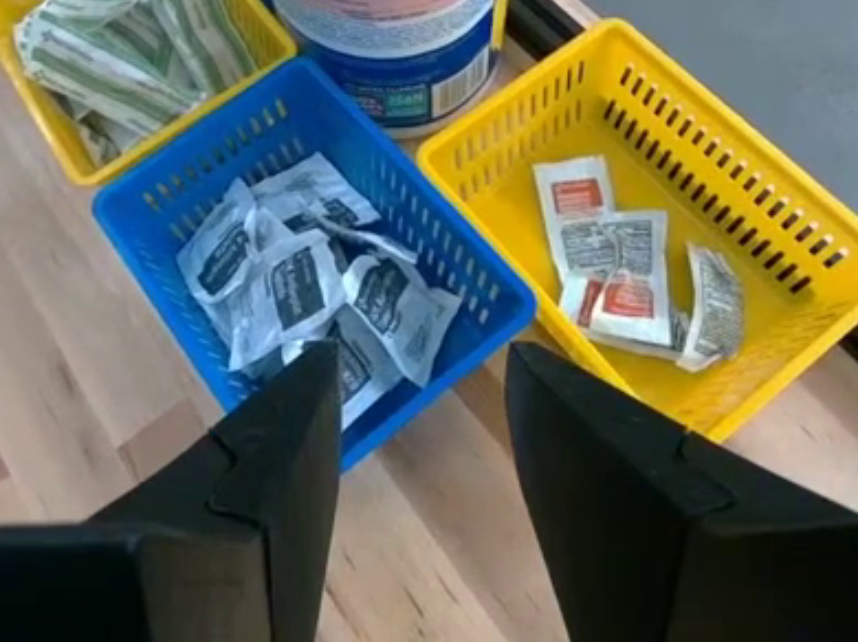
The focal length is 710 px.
From the camera's perspective, if the gripper moves sideways to knock the green-and-white strip packet located at (188, 3) aside, is the gripper side farthest from the green-and-white strip packet located at (188, 3) its right or left?
=> right
With 12 o'clock as straight ahead, which is closer to the direction of the green-and-white strip packet located at (188, 3) for a viewer at the camera looking where it looks: 3 o'clock or 9 o'clock?
=> 9 o'clock
Which way, left or right, should you tell someone standing behind the camera and facing the same way to turn so the yellow bin located at (608, 102) is straight ahead?
=> right
